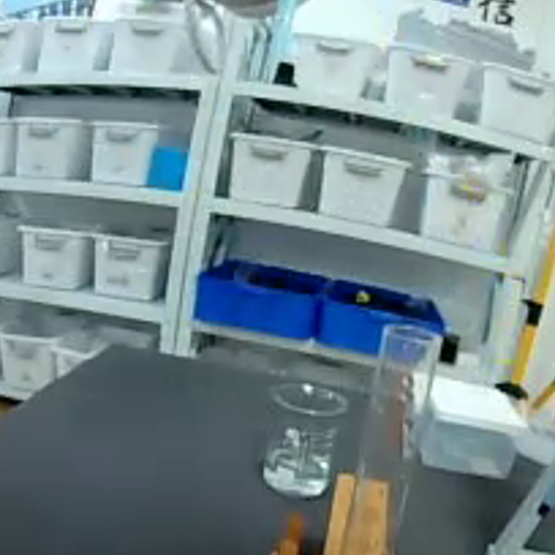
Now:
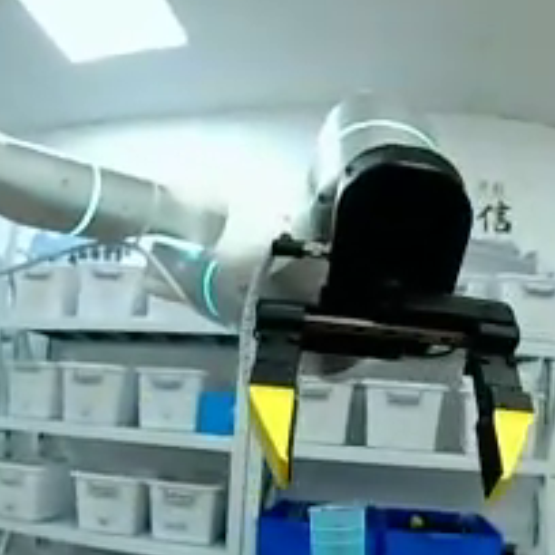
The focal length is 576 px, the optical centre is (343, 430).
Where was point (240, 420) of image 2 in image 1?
[190, 177]
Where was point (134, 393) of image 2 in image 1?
[88, 146]
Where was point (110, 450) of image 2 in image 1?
[61, 204]
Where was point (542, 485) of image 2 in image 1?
[500, 283]
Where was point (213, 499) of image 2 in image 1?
[157, 254]
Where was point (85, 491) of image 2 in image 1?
[32, 245]
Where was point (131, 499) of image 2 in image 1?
[77, 253]
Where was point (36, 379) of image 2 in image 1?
out of view
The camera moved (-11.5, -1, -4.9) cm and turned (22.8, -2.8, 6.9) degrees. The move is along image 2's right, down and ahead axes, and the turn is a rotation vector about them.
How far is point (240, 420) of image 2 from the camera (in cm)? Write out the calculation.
Same point in image 1: (190, 177)
Lens distortion: too large to triangulate
Depth by eye ≈ 202.2 cm
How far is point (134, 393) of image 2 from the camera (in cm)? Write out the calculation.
Same point in image 1: (88, 146)
Lens distortion: too large to triangulate
Depth by eye ≈ 218.2 cm
